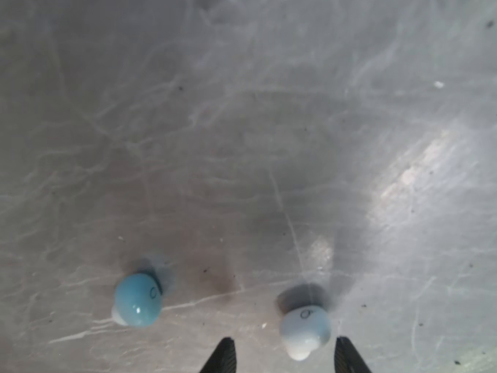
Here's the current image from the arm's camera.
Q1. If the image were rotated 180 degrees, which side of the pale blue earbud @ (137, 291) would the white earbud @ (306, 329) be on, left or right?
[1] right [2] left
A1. [2]

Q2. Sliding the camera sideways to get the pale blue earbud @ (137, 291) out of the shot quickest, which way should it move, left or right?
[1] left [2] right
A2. [2]

